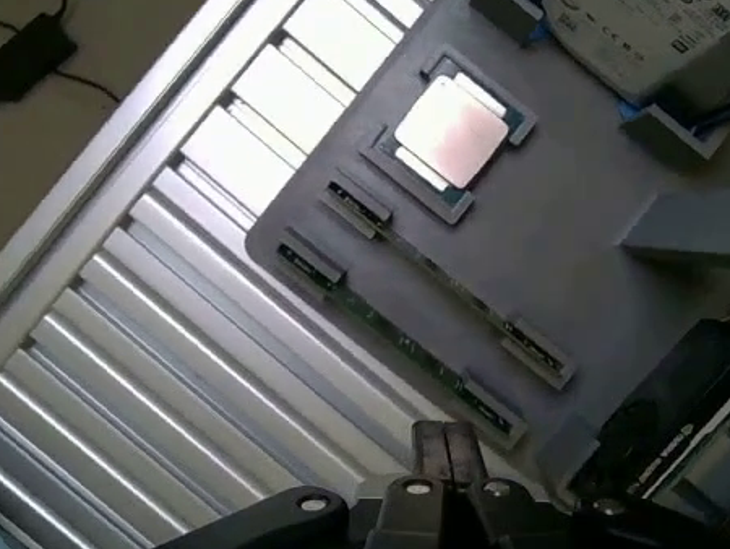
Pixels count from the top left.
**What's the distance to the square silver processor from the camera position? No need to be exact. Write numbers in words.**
twenty-nine centimetres

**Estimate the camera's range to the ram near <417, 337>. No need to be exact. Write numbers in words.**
thirty-two centimetres

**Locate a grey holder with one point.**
<571, 228>

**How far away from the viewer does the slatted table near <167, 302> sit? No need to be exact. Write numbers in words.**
thirty-three centimetres

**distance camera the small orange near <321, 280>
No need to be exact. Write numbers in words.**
not in frame

